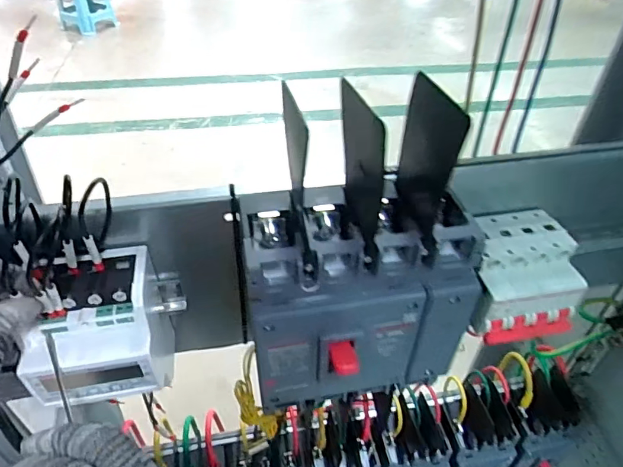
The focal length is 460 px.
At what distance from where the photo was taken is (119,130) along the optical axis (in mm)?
2483

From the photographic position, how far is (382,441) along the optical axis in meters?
0.510

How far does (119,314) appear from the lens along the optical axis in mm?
286

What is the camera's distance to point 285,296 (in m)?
0.269

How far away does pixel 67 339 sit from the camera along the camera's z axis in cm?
28.0

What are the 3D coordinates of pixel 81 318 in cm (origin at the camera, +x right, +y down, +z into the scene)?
(-14.1, 5.2, 28.2)

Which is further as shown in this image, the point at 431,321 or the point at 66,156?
the point at 66,156

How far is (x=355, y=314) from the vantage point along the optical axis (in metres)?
0.279

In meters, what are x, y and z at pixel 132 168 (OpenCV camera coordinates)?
(-0.933, -0.338, 2.395)

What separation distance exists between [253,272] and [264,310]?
3.0 centimetres

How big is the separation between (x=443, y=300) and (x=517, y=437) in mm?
351

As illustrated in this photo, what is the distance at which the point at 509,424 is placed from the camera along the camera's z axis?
529 mm

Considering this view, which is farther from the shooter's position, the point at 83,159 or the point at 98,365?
the point at 83,159

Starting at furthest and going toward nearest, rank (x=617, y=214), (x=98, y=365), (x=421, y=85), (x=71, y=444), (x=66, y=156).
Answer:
(x=66, y=156), (x=617, y=214), (x=98, y=365), (x=421, y=85), (x=71, y=444)

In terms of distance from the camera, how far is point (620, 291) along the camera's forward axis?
0.504 meters

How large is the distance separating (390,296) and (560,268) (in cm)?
13.8

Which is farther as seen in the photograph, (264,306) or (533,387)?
(533,387)

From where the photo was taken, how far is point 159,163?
2420 millimetres

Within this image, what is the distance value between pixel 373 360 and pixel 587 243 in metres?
0.225

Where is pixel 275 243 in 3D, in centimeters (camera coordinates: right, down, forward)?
(-2.2, 0.6, 28.0)

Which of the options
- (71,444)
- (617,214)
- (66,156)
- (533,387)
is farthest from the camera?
(66,156)

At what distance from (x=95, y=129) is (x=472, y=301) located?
2754mm

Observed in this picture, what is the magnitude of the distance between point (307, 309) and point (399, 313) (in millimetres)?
59
